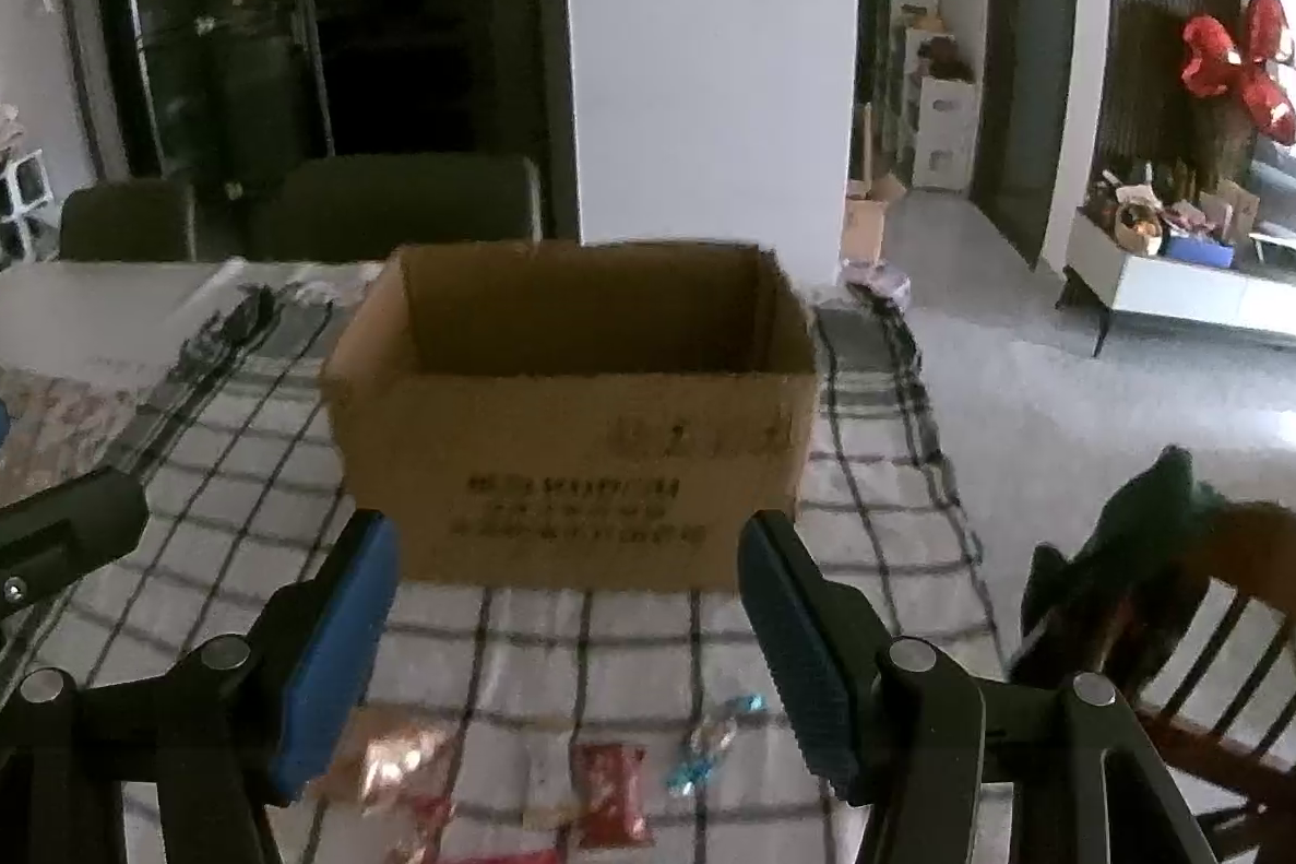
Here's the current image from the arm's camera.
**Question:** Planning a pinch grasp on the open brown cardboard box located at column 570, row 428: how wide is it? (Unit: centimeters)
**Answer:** I'd put it at 22 centimeters.

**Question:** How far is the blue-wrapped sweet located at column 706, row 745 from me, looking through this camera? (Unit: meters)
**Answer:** Approximately 0.27 meters.

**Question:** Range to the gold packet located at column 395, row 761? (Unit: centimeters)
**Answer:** Estimated at 25 centimeters.

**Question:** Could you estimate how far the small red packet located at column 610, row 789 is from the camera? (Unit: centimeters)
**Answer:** Its depth is about 24 centimeters.

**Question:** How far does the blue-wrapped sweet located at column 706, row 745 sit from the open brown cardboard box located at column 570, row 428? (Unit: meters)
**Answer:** Straight line: 0.17 meters.

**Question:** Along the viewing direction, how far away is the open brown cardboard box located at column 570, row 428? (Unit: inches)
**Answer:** It's about 12 inches away.

